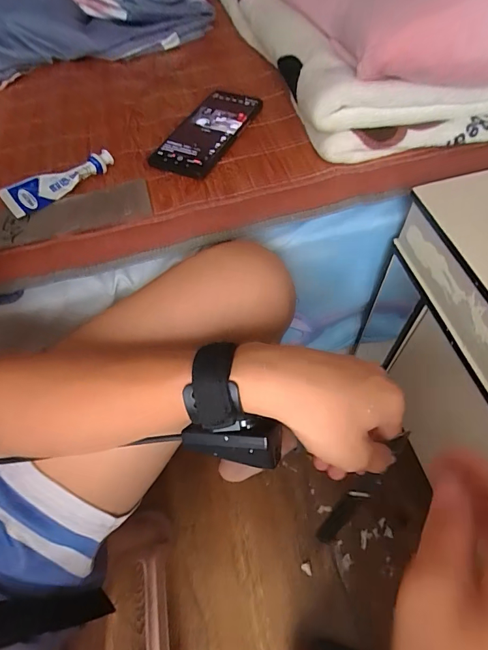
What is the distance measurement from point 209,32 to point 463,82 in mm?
472

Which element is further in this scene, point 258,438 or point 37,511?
point 37,511

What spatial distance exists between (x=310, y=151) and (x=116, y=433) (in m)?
0.352

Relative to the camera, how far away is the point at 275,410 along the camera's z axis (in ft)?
0.789

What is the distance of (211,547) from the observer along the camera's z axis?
698 millimetres

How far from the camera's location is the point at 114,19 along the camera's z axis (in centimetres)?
65.8

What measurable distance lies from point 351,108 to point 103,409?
37.3 centimetres

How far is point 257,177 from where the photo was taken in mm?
425

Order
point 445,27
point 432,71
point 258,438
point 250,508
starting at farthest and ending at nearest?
point 250,508, point 432,71, point 445,27, point 258,438

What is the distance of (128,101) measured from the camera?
1.826 feet

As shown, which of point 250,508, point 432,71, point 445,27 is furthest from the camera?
point 250,508

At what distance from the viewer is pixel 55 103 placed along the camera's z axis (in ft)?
1.837

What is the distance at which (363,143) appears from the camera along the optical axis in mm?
416

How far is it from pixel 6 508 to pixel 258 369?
23.9 cm

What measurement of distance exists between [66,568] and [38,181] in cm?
39.0

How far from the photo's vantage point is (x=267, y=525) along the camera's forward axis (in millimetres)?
722

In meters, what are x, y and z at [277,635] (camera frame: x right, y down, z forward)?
(0.055, 0.505, 0.639)

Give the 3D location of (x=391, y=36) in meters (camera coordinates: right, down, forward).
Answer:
(0.122, -0.238, 0.315)

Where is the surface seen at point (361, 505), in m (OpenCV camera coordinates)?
(0.215, 0.329, 0.712)

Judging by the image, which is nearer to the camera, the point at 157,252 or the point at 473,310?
the point at 473,310

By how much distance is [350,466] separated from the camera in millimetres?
253

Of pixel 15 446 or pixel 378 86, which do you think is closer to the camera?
pixel 15 446

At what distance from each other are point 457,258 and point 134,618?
0.731 meters
